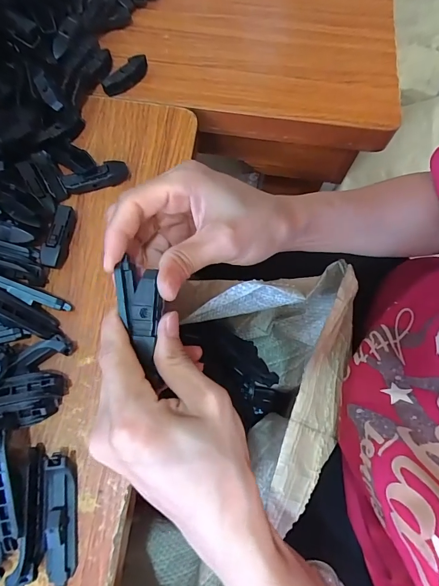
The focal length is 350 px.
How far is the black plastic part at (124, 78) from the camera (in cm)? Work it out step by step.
Opposite edges: (104, 92), (147, 60)
Physical size ≈ 5.3 cm
Size in the image = √((147 - 104)² + (92 - 60)²) = 54 px
Depth = focal length · physical size / size in the image = 350 · 5.3 / 54 = 34.4 cm
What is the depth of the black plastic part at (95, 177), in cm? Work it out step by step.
Opposite edges: (65, 188), (128, 167)
Physical size ≈ 5.8 cm
Size in the image = √((128 - 65)² + (188 - 167)²) = 66 px
Depth = focal length · physical size / size in the image = 350 · 5.8 / 66 = 30.8 cm
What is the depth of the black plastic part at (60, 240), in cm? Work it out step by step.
Opposite edges: (68, 206), (48, 267)
Physical size ≈ 5.3 cm
Size in the image = √((68 - 48)² + (267 - 206)²) = 64 px
Depth = focal length · physical size / size in the image = 350 · 5.3 / 64 = 29.0 cm
